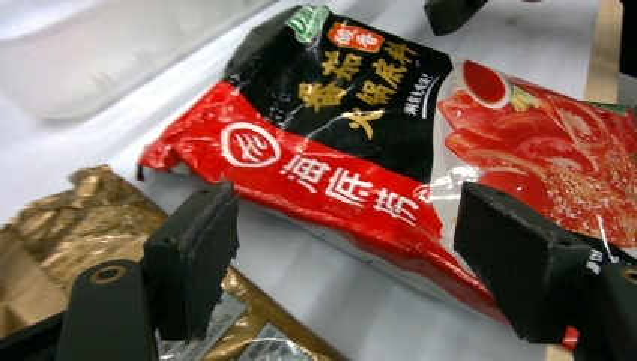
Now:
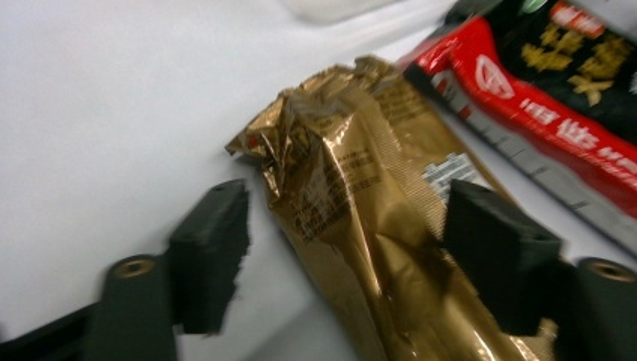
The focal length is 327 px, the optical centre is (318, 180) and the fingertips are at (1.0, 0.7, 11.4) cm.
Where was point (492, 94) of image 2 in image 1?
[246, 166]
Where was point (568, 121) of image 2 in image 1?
[338, 171]
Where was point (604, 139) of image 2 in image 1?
[379, 181]
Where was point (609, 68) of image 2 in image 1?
[386, 87]
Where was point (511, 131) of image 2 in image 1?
[272, 207]
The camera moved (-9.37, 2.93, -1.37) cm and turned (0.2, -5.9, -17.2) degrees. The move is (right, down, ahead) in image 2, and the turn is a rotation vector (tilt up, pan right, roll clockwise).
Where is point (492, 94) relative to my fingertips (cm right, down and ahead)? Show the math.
Match in image 1: (246, 166)
Lens distortion: small
Corrected for the turn = (246, 166) rotated by (-0.2, 5.9, 17.2) degrees = (287, 152)
Parallax in x = 287 - 492 = -205 px
Pixels from centre = 287 - 318 = -31 px
Depth = (focal length · move right - pixels from centre · move ahead) / parallax = (327 · (-9.37) - (-31) · (-1.37)) / (-205) = (-3063.99 - 42.47) / (-205) = -3106.46 / (-205) = 15.2 cm
Right of the camera = (x - centre x) · depth / focal length = (492 - 318) · 15.2 / 327 = 8.1 cm
Down from the camera = (y - centre y) · depth / focal length = (94 - 180) · 15.2 / 327 = -4.0 cm
Offset = (right, down, depth) - fingertips = (8.1, -4.0, 15.2) - (1.0, 0.7, 11.4) = (7.1, -4.7, 3.8) cm
Between the fingers? no
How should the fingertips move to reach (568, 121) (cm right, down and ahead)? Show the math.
Match in image 1: (338, 171)
Lens distortion: small
Corrected for the turn = (338, 171) rotated by (-0.2, 5.9, 17.2) degrees = (373, 183)
Parallax in x = 373 - 568 = -195 px
Pixels from centre = 373 - 318 = 55 px
Depth = (focal length · move right - pixels from centre · move ahead) / parallax = (327 · (-9.37) - 55 · (-1.37)) / (-195) = (-3063.99 - (-75.35)) / (-195) = -2988.64 / (-195) = 15.3 cm
Right of the camera = (x - centre x) · depth / focal length = (568 - 318) · 15.3 / 327 = 11.7 cm
Down from the camera = (y - centre y) · depth / focal length = (121 - 180) · 15.3 / 327 = -2.8 cm
Offset = (right, down, depth) - fingertips = (11.7, -2.8, 15.3) - (1.0, 0.7, 11.4) = (10.7, -3.5, 3.9) cm
Between the fingers? no
